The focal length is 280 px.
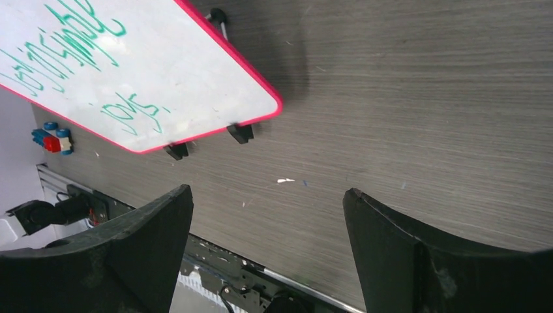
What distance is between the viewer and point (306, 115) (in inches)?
12.95

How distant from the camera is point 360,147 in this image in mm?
305

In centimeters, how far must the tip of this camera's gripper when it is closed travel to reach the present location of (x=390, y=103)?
18.7

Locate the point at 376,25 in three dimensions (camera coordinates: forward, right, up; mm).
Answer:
(263, 97, 127)

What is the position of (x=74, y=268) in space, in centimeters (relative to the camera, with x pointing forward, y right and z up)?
(6.2, -4.4, -2.4)

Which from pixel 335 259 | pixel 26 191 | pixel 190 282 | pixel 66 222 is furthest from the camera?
pixel 26 191

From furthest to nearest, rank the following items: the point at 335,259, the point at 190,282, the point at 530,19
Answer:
the point at 190,282 → the point at 335,259 → the point at 530,19

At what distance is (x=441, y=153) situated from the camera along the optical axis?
26.4cm

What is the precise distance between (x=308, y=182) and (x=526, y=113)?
0.704 ft

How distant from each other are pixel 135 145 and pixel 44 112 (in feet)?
1.54

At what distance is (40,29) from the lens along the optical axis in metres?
0.26

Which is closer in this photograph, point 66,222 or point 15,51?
point 15,51

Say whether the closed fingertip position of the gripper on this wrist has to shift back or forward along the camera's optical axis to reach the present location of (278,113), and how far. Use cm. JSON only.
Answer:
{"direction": "forward", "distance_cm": 15.6}

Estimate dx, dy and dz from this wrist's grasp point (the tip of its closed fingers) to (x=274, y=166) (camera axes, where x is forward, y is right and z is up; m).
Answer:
(0.225, 0.005, 0.009)

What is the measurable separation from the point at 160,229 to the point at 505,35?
279 millimetres

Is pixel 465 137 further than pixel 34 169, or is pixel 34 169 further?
pixel 34 169

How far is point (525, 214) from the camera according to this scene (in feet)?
0.80

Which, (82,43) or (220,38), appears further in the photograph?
(82,43)

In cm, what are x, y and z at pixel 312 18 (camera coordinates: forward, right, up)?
(29.4, 4.1, 14.8)

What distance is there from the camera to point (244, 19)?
339 mm

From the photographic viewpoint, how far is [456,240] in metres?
0.08

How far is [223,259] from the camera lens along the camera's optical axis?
0.49 m

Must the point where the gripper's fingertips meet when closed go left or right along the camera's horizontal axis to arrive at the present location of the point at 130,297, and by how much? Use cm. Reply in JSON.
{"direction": "left", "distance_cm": 4.1}

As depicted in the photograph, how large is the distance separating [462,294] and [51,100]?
489 mm

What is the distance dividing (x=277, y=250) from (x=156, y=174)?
27.6cm

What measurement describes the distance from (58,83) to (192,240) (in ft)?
1.06

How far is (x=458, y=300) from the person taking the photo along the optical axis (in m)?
0.06
